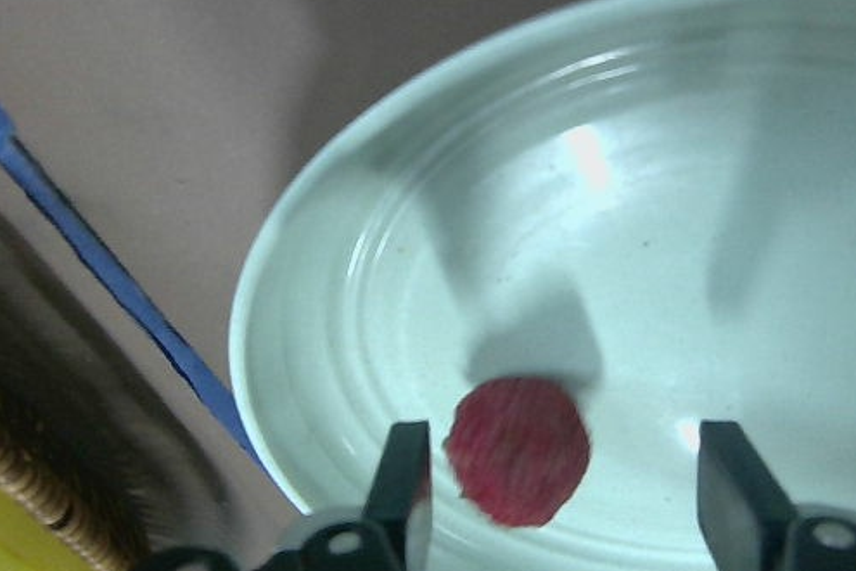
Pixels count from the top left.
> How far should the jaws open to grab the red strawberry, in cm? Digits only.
3.2
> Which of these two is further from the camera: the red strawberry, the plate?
red strawberry
